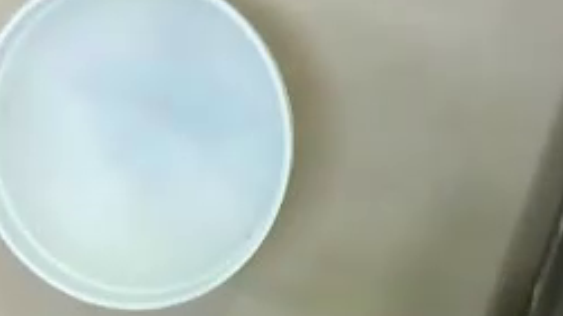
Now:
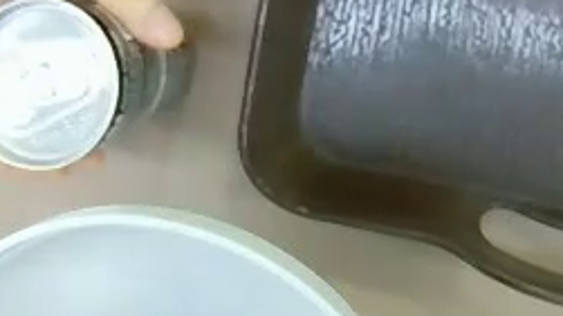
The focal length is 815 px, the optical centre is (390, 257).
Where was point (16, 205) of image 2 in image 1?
out of view
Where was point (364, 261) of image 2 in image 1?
out of view
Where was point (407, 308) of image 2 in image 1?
out of view
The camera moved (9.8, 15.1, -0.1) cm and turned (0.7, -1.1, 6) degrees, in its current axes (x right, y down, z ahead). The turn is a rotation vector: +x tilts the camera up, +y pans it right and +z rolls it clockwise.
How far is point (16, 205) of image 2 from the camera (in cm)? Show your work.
In image 1: out of view, so can't triangulate
Estimated depth ≈ 34.7 cm
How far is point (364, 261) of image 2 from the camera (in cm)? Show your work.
In image 1: out of view, so can't triangulate
Estimated depth ≈ 35.1 cm
